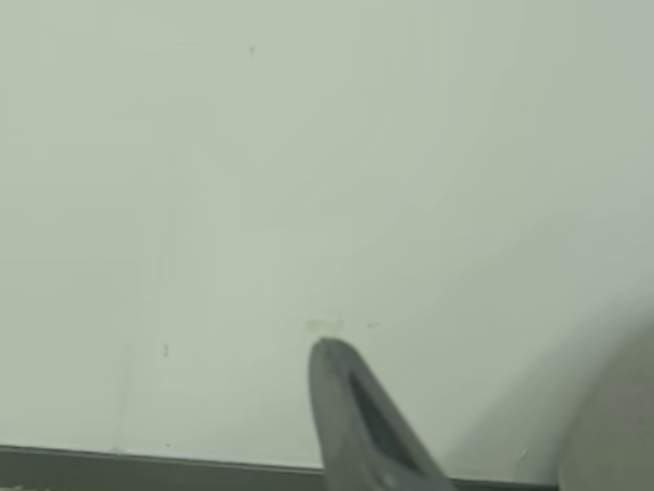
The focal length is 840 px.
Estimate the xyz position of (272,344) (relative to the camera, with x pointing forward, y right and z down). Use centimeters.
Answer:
(69.0, -4.4, 8.2)

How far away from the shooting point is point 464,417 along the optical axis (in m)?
0.786

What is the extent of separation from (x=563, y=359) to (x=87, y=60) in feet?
1.581

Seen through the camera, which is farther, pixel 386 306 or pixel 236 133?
pixel 386 306

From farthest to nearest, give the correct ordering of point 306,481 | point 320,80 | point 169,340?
1. point 306,481
2. point 169,340
3. point 320,80

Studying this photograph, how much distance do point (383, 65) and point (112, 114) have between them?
0.608 ft

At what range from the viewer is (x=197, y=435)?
0.723m

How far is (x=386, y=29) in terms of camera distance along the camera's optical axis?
0.576 meters

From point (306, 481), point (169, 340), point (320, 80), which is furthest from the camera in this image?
point (306, 481)

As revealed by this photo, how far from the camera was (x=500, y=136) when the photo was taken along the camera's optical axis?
641 millimetres

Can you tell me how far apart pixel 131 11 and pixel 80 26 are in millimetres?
34

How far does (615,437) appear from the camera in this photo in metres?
0.712

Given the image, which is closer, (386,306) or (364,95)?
(364,95)

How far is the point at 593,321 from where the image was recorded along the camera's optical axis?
2.490 feet

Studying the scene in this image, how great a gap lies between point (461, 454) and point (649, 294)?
0.698 feet

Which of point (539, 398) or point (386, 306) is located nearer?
point (386, 306)

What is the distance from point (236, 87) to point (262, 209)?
98 millimetres

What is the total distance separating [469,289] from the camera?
710mm

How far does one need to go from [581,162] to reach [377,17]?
7.94 inches

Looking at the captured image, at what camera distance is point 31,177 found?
0.559 metres

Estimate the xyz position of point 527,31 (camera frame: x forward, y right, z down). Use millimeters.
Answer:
(603, 130, -143)

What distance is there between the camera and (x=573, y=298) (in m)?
0.739

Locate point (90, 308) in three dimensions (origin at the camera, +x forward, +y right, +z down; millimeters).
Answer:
(627, -181, 49)
